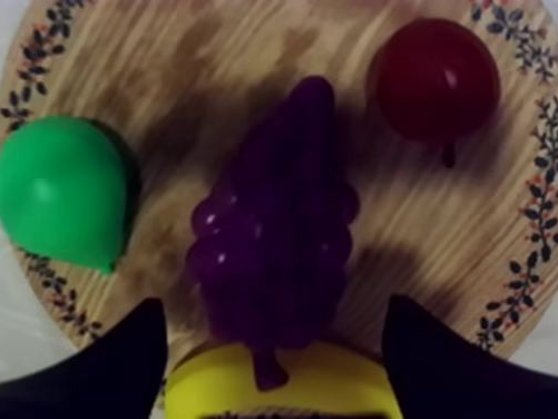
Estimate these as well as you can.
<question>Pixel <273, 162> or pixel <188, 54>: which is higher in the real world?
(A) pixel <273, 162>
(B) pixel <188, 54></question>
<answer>A</answer>
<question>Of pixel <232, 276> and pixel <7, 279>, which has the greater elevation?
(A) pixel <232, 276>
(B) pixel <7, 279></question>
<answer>A</answer>
